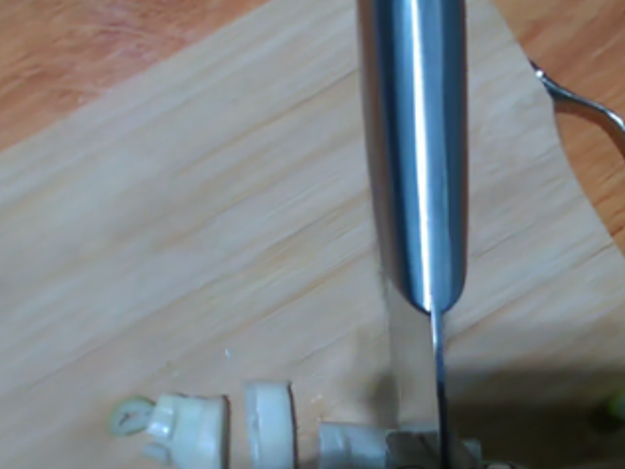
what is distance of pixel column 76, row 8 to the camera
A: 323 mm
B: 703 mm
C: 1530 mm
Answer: A
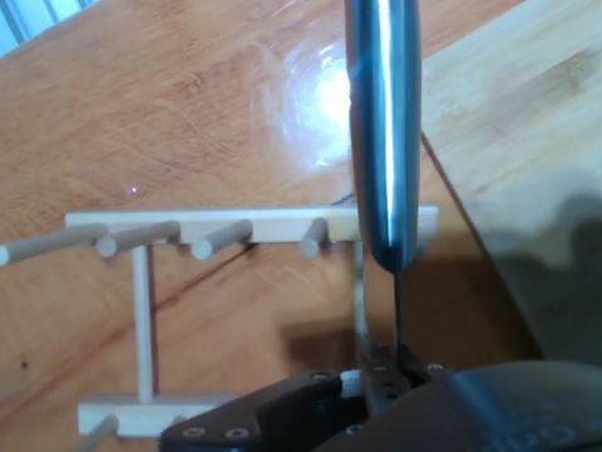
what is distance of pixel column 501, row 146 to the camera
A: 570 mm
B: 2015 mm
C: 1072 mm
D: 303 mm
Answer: D
